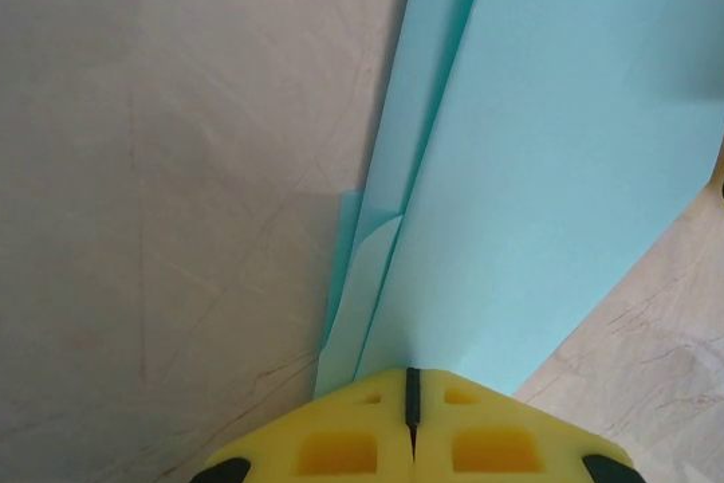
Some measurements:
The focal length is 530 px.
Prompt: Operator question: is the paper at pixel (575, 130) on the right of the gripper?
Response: Yes

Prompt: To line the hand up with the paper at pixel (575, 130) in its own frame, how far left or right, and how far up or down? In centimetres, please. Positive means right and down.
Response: (3.0, -4.1)

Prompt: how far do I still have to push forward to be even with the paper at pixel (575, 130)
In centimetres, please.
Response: 2.4

